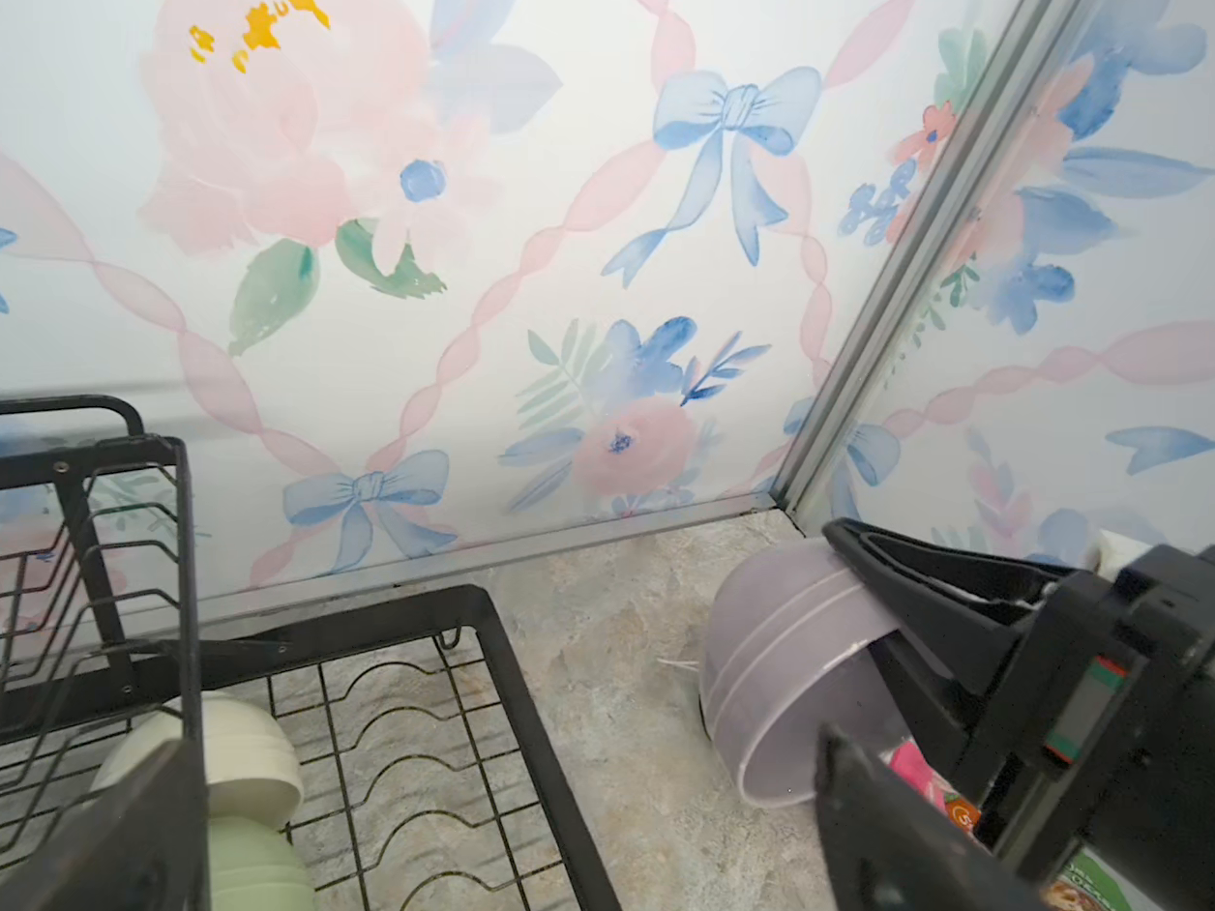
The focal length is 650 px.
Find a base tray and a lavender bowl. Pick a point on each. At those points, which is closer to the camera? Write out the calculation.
Base tray: pixel (496, 648), depth ~ 49.4 cm
Lavender bowl: pixel (777, 680), depth ~ 22.8 cm
Depths: 22.8 < 49.4
Closer: lavender bowl
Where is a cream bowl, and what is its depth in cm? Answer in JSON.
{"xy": [245, 757], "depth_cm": 34.9}
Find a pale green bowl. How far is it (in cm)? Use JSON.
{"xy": [269, 898], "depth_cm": 30.9}
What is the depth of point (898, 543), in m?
0.233
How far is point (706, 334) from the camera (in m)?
0.610
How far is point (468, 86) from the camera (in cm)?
40.8
